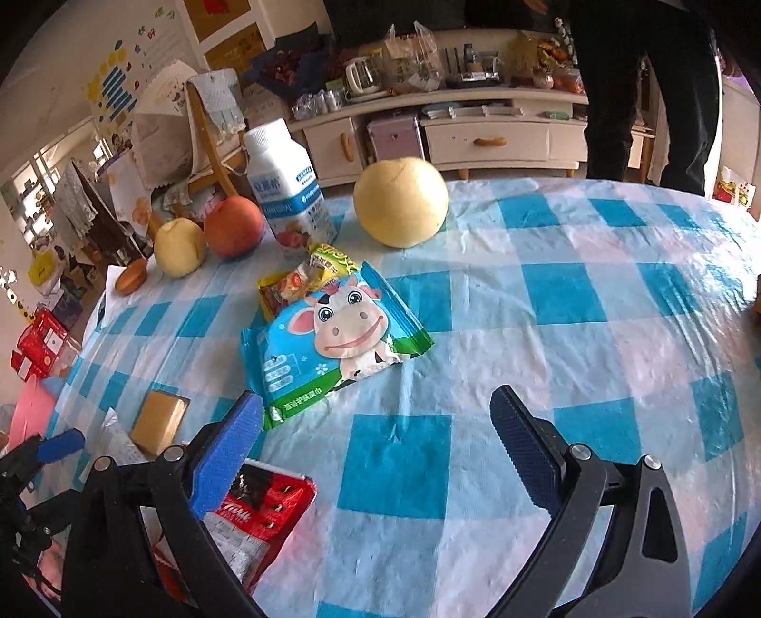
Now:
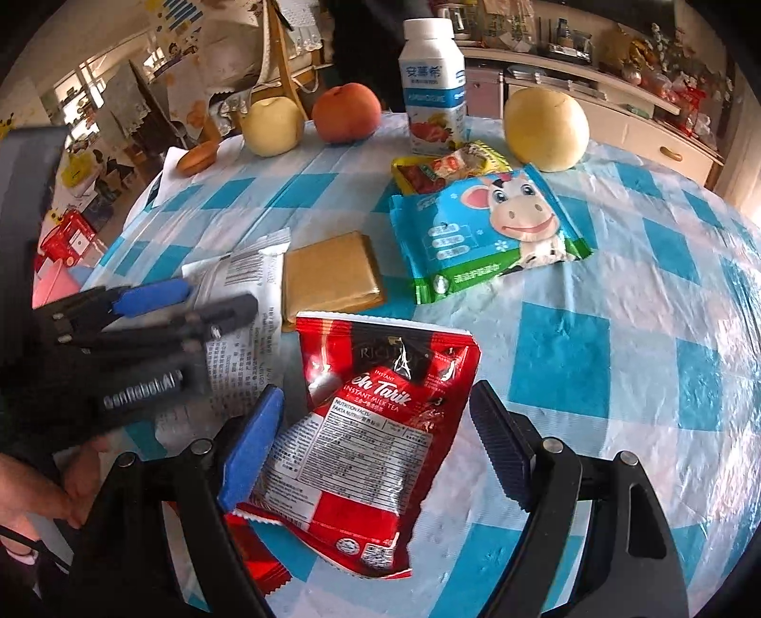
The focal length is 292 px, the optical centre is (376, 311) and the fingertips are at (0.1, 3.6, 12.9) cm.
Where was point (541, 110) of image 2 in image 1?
[381, 187]
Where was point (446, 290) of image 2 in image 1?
[281, 416]
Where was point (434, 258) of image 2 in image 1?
[267, 391]
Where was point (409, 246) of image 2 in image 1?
[253, 379]
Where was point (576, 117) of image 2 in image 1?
[424, 180]
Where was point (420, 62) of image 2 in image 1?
[261, 177]
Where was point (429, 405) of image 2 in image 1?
[264, 526]
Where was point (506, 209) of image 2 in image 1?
[331, 327]
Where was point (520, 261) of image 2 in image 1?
[344, 378]
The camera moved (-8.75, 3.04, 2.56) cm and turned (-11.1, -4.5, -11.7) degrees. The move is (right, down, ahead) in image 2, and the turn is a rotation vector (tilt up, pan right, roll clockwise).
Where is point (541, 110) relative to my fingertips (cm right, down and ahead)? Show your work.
Same point in image 1: (381, 187)
Lens distortion: too large to triangulate
Depth by eye ≈ 16.0 cm
Right of the camera ≈ 12.8 cm
Down from the camera ≈ -15.7 cm
From the fingertips = (right, down, depth) - fingertips = (12.8, -15.7, 16.0) - (0.1, 3.6, 12.9) = (12.7, -19.3, 3.1) cm
Between the fingers? no
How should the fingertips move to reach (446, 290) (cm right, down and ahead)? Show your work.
Same point in image 1: (281, 416)
Lens distortion: too large to triangulate
Depth by eye ≈ 14.6 cm
Right of the camera = (x - centre x) · depth / focal length = (446 - 376) · 14.6 / 292 = 3.5 cm
Down from the camera = (y - centre y) · depth / focal length = (290 - 311) · 14.6 / 292 = -1.0 cm
From the fingertips = (right, down, depth) - fingertips = (3.5, -1.0, 14.6) - (0.1, 3.6, 12.9) = (3.4, -4.6, 1.7) cm
Between the fingers? no
